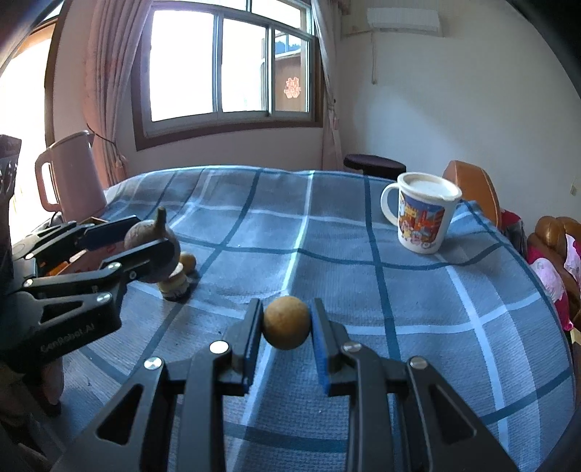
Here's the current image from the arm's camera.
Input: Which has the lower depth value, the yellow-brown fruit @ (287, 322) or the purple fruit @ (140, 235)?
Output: the yellow-brown fruit
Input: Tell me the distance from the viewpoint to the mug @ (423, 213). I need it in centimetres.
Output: 24.4 centimetres
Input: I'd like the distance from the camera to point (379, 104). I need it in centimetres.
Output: 188.3 centimetres
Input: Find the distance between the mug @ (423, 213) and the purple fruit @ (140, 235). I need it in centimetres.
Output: 30.6 centimetres
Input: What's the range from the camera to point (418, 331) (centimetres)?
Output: 17.1 centimetres
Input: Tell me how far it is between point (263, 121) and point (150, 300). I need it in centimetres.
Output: 176.0 centimetres
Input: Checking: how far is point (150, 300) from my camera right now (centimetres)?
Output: 20.5 centimetres
